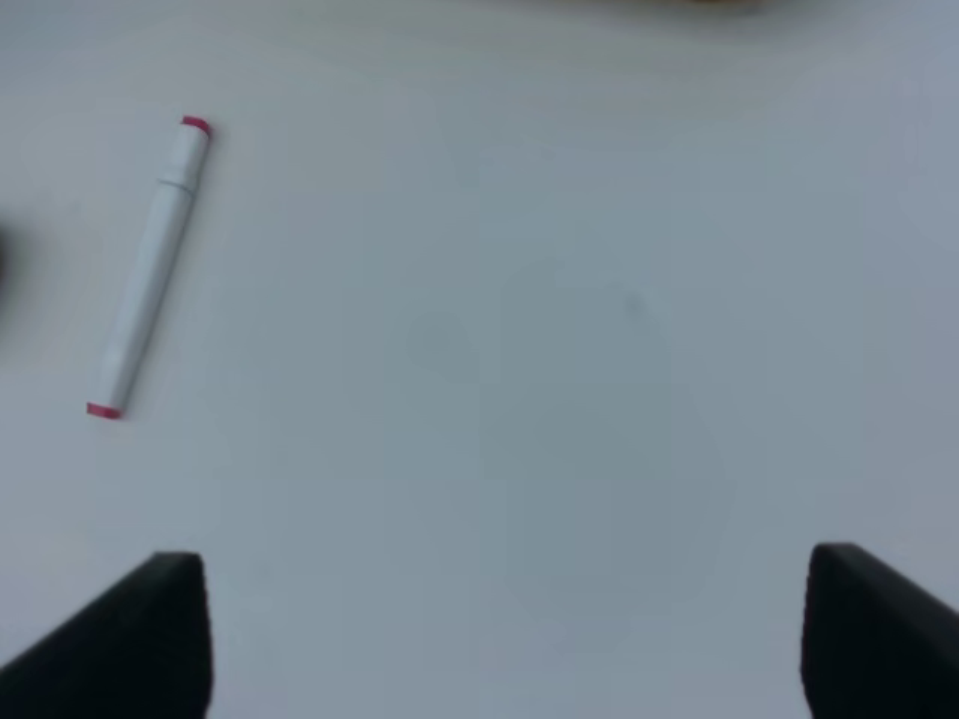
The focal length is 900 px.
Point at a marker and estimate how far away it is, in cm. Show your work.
Pixel: (147, 270)
Edge pixels: (107, 417), (199, 116)
Span in the image = sqrt((199 - 107)**2 + (417 - 116)**2) = 315 px
Real span ~ 15.7 cm
Depth = focal length * real span / span in the image = 900 * 15.7 / 315 = 44.9 cm
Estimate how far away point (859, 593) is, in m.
0.103
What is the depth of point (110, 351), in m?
0.429
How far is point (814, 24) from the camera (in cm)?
44.2
